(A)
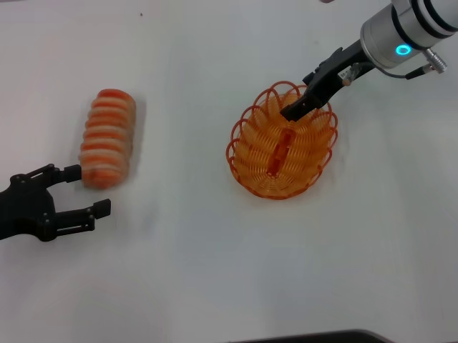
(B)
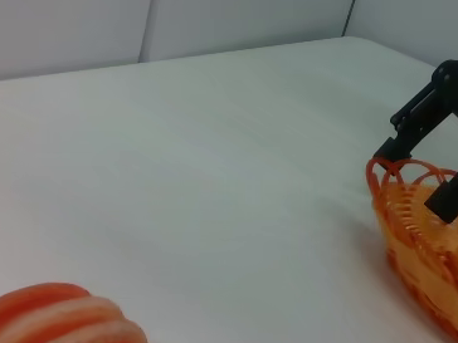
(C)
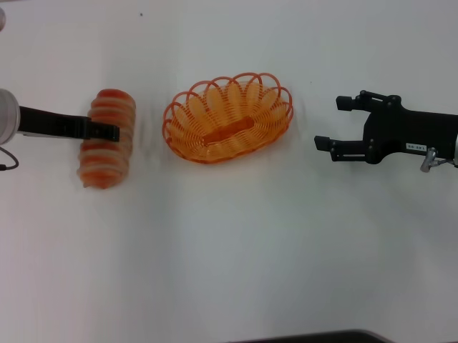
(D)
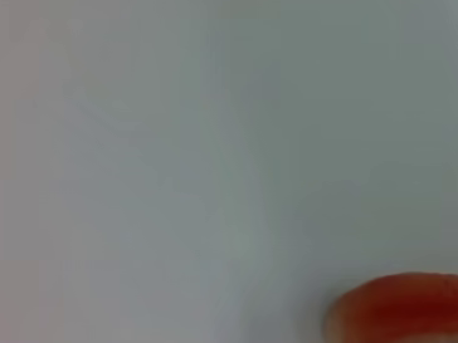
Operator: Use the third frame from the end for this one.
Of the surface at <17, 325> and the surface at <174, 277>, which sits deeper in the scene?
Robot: surface at <174, 277>
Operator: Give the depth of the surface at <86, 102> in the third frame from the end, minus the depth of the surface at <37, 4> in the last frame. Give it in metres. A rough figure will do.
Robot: 0.26
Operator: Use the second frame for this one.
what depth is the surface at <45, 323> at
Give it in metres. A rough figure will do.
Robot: 0.24
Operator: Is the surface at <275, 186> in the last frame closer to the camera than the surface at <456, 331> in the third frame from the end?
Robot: Yes.
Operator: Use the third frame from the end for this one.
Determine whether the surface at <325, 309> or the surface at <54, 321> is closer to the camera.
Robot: surface at <54, 321>
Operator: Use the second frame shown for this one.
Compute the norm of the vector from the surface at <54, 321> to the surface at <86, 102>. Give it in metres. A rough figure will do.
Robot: 0.28
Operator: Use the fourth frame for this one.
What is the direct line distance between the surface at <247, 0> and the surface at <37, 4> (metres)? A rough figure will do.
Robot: 0.07
